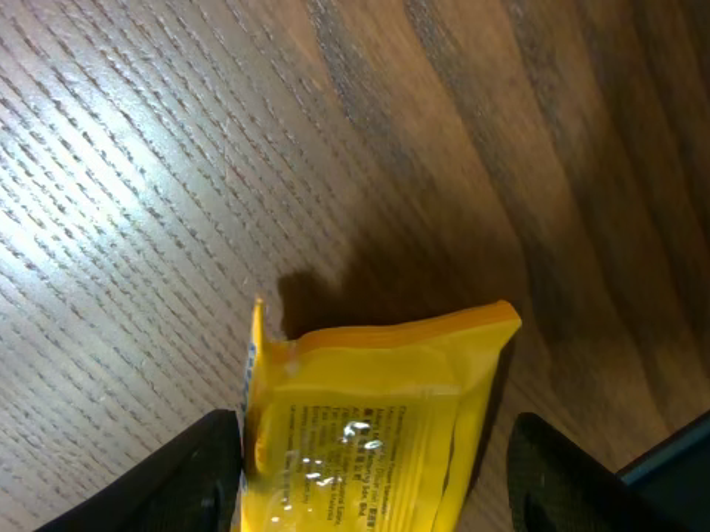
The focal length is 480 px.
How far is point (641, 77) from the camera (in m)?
0.099
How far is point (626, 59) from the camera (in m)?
0.098
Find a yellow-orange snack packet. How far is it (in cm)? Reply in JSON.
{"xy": [369, 393], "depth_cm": 9.5}
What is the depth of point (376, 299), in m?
0.113
